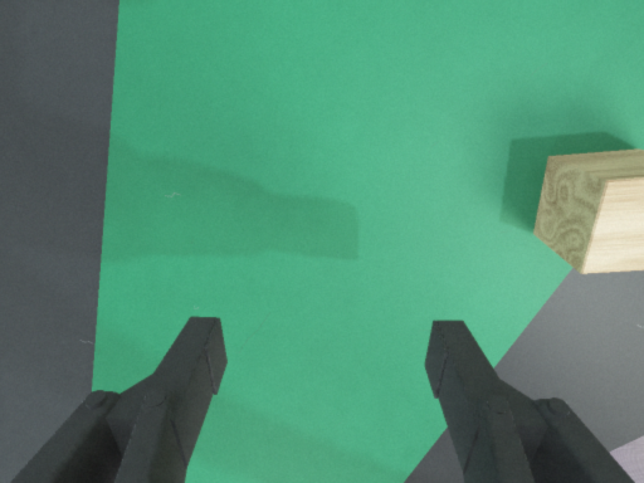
The camera's distance to the block at pixel (594, 210) comes out to 0.127 m.
Point (79, 152) has a depth from the camera of 0.162 m.
From the lens, point (47, 157) is about 0.163 m away.
Along the camera's viewing axis, point (152, 227) is 0.175 m out.
Of point (118, 137) and point (244, 450), the one farther from the camera is point (244, 450).
Of point (344, 263) and point (342, 108), the one nearer the lens is point (342, 108).
